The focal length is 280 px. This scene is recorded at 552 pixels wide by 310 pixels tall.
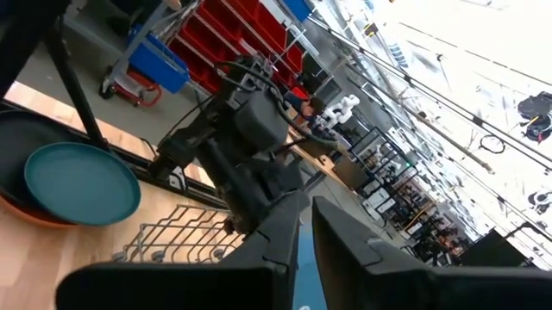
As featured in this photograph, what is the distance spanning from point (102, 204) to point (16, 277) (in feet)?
0.533

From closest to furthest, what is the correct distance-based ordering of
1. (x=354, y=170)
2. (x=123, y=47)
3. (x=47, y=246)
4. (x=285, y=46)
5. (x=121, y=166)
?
(x=47, y=246)
(x=121, y=166)
(x=123, y=47)
(x=354, y=170)
(x=285, y=46)

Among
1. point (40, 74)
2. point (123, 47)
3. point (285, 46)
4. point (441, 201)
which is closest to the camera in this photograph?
point (40, 74)

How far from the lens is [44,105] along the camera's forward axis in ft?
2.110

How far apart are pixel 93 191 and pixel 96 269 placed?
0.601m

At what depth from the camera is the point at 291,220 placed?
8.1 centimetres

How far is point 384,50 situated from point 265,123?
5532 mm

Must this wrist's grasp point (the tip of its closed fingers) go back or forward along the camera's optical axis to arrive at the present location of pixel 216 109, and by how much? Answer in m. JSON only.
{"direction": "forward", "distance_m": 0.260}

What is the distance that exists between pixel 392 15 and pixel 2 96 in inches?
219.72

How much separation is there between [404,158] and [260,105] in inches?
218.65

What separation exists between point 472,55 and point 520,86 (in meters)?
0.761

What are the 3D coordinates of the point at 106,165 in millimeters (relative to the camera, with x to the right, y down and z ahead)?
(-361, 19, 586)

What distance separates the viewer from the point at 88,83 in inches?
87.04

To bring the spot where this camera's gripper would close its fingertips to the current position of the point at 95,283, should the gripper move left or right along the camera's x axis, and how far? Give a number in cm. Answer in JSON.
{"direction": "left", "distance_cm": 3.4}

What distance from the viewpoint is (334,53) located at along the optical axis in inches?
207.65

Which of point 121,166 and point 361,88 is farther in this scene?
point 361,88

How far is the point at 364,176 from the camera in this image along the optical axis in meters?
3.186

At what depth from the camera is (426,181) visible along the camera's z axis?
16.782ft

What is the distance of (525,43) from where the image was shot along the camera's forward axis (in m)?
3.231

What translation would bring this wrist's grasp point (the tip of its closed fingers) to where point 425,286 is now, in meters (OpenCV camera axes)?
(0.010, -0.001, -0.072)

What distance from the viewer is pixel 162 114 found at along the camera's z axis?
9.117 ft

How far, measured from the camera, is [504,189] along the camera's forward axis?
4.396 meters

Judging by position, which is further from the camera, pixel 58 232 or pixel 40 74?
pixel 40 74

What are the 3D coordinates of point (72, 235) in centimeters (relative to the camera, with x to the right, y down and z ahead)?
(-36.0, 13.9, 48.7)

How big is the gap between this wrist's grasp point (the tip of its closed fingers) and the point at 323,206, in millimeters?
15

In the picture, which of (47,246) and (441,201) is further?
(441,201)

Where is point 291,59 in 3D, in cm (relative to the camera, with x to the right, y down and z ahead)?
(19.2, -135.7, 390.5)
